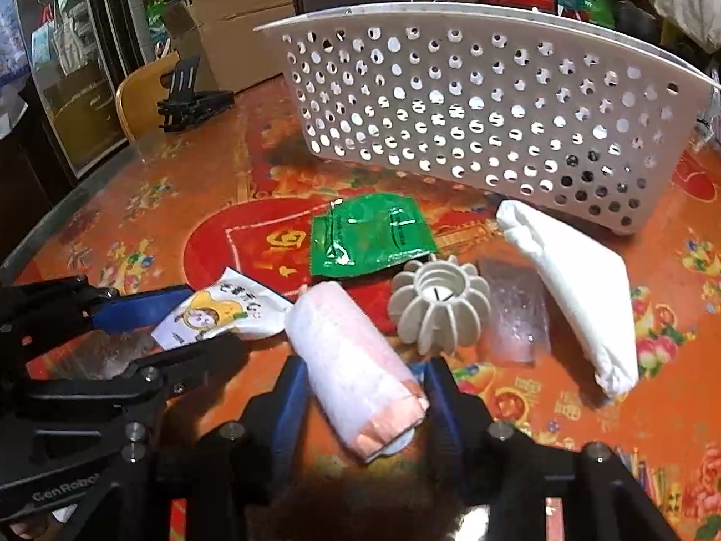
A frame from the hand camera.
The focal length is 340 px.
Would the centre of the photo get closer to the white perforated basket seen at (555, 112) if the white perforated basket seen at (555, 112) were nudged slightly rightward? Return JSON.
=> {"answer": "no"}
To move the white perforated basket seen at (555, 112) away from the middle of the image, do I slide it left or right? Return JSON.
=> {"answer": "right"}
